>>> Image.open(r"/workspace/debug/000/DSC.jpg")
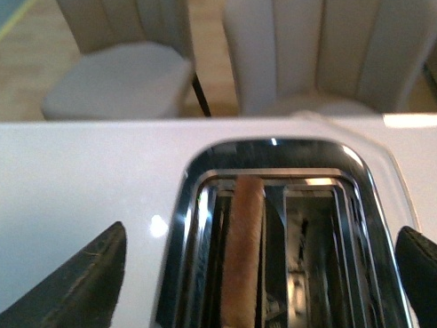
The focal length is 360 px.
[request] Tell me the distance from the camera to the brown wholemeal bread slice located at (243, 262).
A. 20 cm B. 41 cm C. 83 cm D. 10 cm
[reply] A. 20 cm
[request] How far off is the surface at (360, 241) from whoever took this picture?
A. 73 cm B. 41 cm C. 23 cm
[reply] C. 23 cm
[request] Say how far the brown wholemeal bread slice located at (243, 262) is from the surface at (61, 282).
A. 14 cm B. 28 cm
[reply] A. 14 cm
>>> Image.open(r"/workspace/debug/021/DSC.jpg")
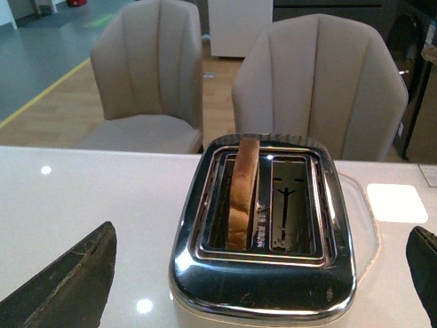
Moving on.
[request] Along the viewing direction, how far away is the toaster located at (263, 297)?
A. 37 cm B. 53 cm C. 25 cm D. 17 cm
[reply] C. 25 cm
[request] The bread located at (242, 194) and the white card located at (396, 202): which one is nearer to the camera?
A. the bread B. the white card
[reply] A. the bread
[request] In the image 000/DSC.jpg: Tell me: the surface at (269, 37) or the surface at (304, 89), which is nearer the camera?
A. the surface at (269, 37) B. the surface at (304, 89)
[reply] A. the surface at (269, 37)
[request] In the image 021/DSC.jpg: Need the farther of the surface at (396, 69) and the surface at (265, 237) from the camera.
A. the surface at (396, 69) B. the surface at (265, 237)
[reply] A. the surface at (396, 69)
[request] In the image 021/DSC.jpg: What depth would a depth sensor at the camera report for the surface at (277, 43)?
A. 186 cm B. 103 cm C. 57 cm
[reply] B. 103 cm
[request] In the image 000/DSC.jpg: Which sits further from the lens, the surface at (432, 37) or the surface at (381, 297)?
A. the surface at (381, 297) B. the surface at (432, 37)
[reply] B. the surface at (432, 37)
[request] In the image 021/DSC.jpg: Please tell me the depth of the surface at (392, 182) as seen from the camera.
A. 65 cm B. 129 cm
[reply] A. 65 cm
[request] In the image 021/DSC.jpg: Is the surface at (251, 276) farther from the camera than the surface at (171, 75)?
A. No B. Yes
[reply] A. No
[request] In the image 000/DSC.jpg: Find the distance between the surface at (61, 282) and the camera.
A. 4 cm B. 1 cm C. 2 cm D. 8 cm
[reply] D. 8 cm
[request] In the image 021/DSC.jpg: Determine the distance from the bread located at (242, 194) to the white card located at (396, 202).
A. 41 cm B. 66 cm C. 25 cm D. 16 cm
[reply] A. 41 cm
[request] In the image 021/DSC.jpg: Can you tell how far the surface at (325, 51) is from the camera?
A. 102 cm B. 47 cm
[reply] A. 102 cm
